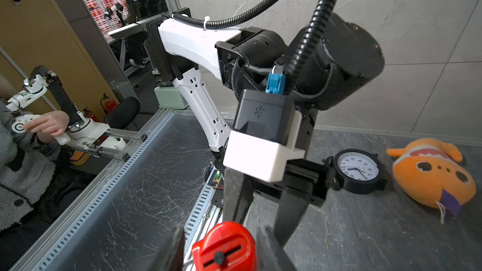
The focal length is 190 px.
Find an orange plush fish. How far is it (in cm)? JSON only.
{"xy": [434, 180], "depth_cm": 36.4}
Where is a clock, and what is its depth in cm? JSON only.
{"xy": [356, 165], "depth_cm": 47.6}
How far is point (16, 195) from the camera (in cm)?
66.0
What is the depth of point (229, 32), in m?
0.27
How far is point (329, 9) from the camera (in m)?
0.11
